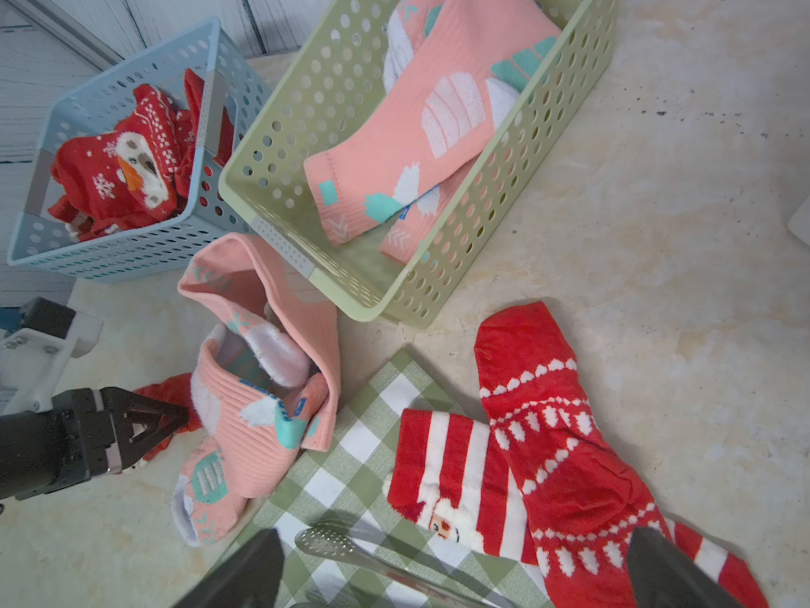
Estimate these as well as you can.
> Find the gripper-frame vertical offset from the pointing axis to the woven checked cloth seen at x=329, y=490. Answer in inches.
down by 5.6in
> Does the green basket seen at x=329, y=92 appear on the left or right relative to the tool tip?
left
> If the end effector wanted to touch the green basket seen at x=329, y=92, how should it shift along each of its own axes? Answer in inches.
left by 4.7in, up by 5.0in, forward by 12.4in
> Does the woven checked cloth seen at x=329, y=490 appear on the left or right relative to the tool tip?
left
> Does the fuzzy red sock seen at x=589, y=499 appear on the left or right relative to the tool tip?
right
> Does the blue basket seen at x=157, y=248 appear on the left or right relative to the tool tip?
left
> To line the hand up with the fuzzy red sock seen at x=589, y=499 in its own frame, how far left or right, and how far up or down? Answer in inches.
right by 3.1in, down by 3.7in
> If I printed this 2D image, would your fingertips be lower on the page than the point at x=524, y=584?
no
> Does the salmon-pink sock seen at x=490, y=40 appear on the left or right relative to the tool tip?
right
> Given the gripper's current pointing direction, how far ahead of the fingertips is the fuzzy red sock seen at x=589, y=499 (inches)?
3.5in
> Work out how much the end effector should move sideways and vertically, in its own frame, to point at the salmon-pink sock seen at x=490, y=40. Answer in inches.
right by 0.8in, up by 5.8in
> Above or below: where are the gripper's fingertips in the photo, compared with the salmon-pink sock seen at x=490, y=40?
below
